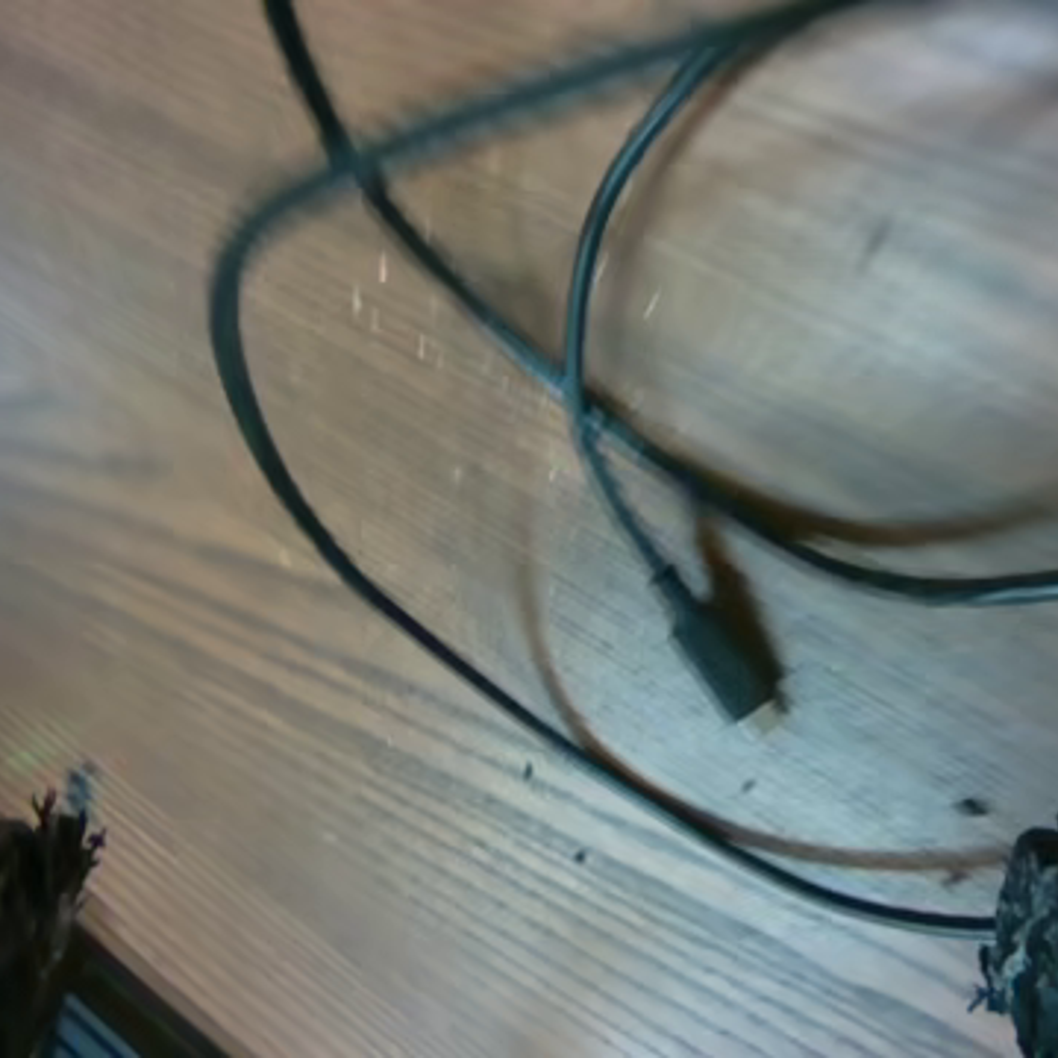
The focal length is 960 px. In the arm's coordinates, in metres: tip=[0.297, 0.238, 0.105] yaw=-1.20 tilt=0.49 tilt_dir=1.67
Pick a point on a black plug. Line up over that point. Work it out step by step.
Black plug: at (730, 671)
Going straight down, the gripper lands at: (797, 555)
Gap right in the image ≈ -0.011 m
Gap up in the image ≈ -0.027 m
Image right, in the arm's axes = (cos(yaw), sin(yaw)) = (cos(-1.20), sin(-1.20)) = (0.362, -0.932)
Image up, in the arm's axes = (-sin(yaw), cos(yaw)) = (0.932, 0.362)
Move = gap right * image right + gap up * image up = -0.011 * (0.362, -0.932) + (-0.027) * (0.932, 0.362) = (-0.029, 0.000) m
Target = tip + move = (0.297, 0.238) + (-0.029, 0.000) = (0.268, 0.238) m
Distance to move = sqrt((-0.029)^2 + 0.000^2) = 0.029 m
Lined up before the move (within 0.02 m)? 0.029 >= 0.02, so no
